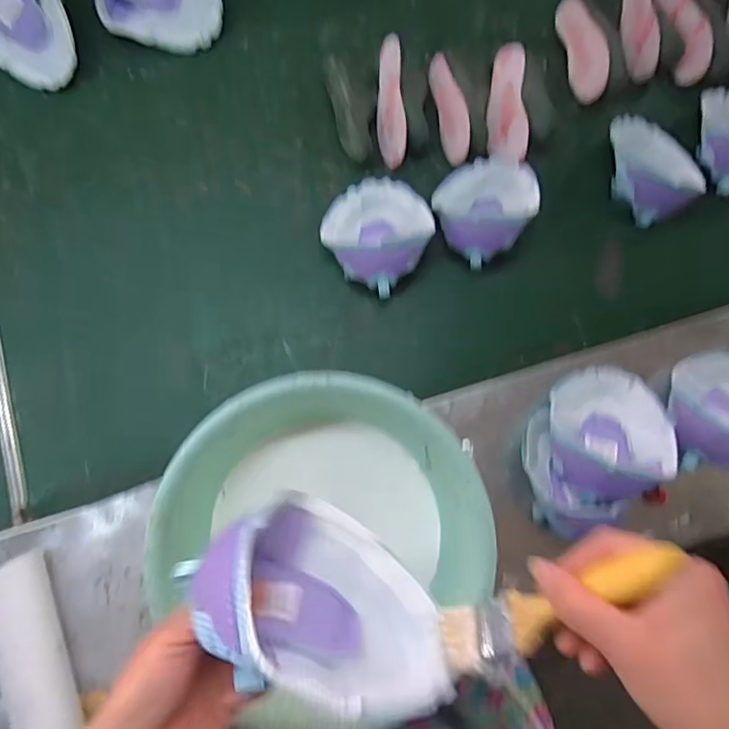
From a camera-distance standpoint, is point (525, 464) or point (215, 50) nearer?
point (525, 464)

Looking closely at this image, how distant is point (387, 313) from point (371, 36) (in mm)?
385

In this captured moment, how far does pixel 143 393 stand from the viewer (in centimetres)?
64.4

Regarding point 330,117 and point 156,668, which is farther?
point 330,117

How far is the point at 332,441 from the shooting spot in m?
0.586

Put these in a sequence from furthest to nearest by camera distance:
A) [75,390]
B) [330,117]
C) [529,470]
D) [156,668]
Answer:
[330,117] → [75,390] → [529,470] → [156,668]

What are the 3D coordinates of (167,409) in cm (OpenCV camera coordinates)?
(-23.6, 5.3, 64.2)

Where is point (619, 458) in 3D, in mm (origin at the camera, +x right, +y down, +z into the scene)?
(272, 101, 575)

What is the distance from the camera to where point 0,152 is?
677 mm

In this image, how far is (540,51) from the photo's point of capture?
728 millimetres

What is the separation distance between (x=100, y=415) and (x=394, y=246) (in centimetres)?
39.8

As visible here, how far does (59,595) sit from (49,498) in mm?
106

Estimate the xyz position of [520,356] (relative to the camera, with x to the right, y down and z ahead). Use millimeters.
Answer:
(193, -10, 665)

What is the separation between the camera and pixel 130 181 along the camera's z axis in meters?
0.675

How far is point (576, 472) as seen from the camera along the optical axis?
0.560m

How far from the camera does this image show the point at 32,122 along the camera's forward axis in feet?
2.237

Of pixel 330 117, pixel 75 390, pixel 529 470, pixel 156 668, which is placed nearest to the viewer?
pixel 156 668

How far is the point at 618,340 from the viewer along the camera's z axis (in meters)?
0.664

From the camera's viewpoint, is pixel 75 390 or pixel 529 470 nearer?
pixel 529 470

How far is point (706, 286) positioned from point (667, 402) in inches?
7.79

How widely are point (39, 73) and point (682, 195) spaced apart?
0.802 m

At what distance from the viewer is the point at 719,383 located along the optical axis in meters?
0.635

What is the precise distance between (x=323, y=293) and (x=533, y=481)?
32.4 centimetres
